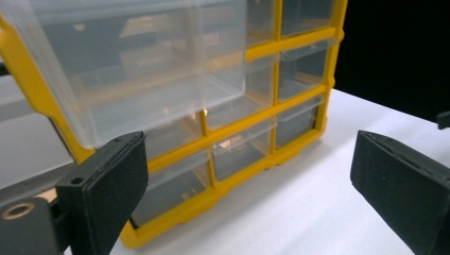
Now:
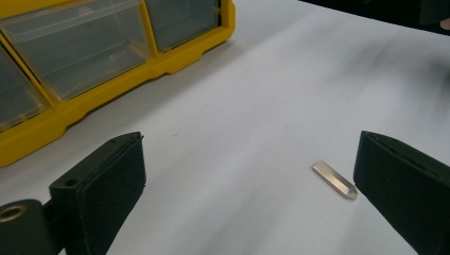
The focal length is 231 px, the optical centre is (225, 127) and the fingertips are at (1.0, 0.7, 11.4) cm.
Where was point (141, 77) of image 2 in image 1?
[262, 167]
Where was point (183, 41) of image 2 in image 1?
[289, 141]
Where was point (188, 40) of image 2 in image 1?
[292, 140]
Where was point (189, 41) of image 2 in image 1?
[293, 141]
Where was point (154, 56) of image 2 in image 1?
[271, 153]
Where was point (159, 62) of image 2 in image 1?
[274, 157]
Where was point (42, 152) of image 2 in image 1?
[202, 217]
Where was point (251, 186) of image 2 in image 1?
out of view
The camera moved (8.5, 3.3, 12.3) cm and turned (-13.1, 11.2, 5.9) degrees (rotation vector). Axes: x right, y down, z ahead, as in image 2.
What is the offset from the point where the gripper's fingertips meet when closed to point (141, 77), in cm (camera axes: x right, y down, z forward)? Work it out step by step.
In image 1: (262, 167)
Lens distortion: small
Without the rotation = (262, 167) rotated by (13.1, -11.2, -5.9) degrees = (217, 112)
Disparity in x = 217 - 141 = 76 px
Pixels from centre = 217 - 225 = -8 px
Depth = (focal length * move right - pixels from centre * move ahead) / disparity = (231 * 8.5 - (-8) * 12.3) / 76 = (1963.5 - (-98.4)) / 76 = 2061.9 / 76 = 27.1 cm
Right of the camera = (x - centre x) * depth / focal length = (141 - 225) * 27.1 / 231 = -9.9 cm
Down from the camera = (y - centre y) * depth / focal length = (77 - 127) * 27.1 / 231 = -5.9 cm
From the fingertips = (right, down, depth) - fingertips = (-9.9, -5.9, 27.1) - (1.0, 0.7, 11.4) = (-10.9, -6.6, 15.7) cm
Between the fingers? no
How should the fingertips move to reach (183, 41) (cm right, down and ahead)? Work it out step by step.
In image 1: (289, 141)
Lens distortion: small
Without the rotation = (289, 141) rotated by (13.1, -11.2, -5.9) degrees = (241, 84)
Disparity in x = 241 - 183 = 58 px
Pixels from centre = 241 - 225 = 16 px
Depth = (focal length * move right - pixels from centre * move ahead) / disparity = (231 * 8.5 - 16 * 12.3) / 58 = (1963.5 - 196.8) / 58 = 1766.7 / 58 = 30.5 cm
Right of the camera = (x - centre x) * depth / focal length = (183 - 225) * 30.5 / 231 = -5.5 cm
Down from the camera = (y - centre y) * depth / focal length = (41 - 127) * 30.5 / 231 = -11.4 cm
From the fingertips = (right, down, depth) - fingertips = (-5.5, -11.4, 30.5) - (1.0, 0.7, 11.4) = (-6.5, -12.1, 19.1) cm
Between the fingers? no
